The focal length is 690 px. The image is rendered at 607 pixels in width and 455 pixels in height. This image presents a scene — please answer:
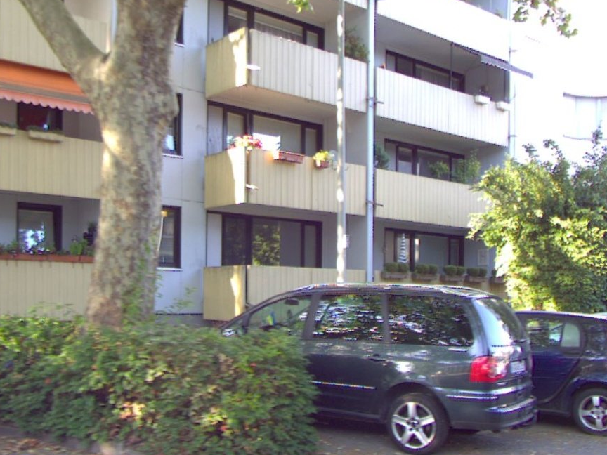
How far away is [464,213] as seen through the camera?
22910 mm

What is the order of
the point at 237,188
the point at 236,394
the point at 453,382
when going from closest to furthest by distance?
1. the point at 236,394
2. the point at 453,382
3. the point at 237,188

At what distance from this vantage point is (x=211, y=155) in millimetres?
18356

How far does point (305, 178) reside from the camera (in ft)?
59.8

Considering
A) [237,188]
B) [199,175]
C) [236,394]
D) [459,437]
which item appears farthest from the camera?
[199,175]

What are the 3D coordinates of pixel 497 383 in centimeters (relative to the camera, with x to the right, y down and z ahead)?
(199, 157, 744)

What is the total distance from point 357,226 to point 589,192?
5698mm

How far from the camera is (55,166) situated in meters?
15.3

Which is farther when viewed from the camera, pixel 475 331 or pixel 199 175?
pixel 199 175

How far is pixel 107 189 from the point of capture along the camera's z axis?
25.6 feet

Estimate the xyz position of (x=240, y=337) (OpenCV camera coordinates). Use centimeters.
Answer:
(-71, 118, 762)

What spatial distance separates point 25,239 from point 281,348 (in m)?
11.8

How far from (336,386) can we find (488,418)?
1658 millimetres

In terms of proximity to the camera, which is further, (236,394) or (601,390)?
(601,390)

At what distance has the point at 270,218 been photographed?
19.6 metres

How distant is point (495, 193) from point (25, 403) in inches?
604

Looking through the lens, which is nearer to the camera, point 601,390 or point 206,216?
point 601,390

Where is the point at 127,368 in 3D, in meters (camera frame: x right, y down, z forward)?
(-1.72, 1.32, 6.52)

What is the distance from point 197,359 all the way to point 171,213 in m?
10.9

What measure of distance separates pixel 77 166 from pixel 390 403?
10.6 m

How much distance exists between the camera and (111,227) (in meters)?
7.74

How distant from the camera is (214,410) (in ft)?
21.7

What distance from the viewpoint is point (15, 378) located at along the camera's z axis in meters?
7.31
